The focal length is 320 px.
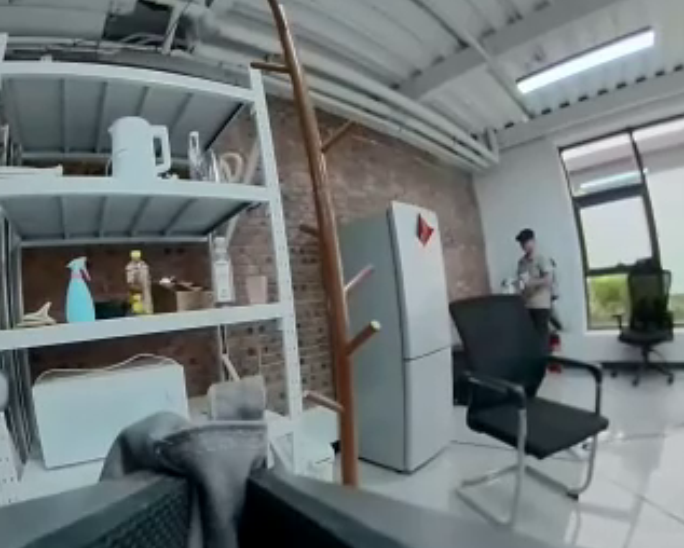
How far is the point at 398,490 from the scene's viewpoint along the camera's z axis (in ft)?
5.127

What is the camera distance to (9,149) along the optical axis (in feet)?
2.985

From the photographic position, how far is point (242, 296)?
1598mm

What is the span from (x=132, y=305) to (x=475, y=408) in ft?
5.020

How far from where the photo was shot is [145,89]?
950 millimetres

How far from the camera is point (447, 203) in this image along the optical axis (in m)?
3.781

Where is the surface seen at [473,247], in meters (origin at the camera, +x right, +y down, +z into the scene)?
(1.587, -0.333, 4.111)

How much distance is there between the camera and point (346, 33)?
222.0 centimetres

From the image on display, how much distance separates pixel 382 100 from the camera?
2670 millimetres

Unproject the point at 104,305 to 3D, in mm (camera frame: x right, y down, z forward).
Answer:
(-670, 79, 760)

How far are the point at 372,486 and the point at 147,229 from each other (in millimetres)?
1763

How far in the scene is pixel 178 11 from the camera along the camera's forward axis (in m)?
1.265

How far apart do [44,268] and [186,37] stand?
148.4 cm

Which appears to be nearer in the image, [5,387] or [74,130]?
[5,387]

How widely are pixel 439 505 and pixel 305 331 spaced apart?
122.4 cm

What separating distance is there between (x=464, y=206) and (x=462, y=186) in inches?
10.48

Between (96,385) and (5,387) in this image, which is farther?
(96,385)

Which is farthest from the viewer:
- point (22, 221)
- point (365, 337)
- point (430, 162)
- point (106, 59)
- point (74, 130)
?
point (430, 162)

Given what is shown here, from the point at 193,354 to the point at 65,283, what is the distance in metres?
0.722

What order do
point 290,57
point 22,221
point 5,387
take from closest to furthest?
point 5,387 → point 290,57 → point 22,221

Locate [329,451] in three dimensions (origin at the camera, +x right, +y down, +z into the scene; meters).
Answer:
(-0.017, 0.732, 1.263)

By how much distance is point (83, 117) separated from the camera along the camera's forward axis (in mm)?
953

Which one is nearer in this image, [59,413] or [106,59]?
[59,413]
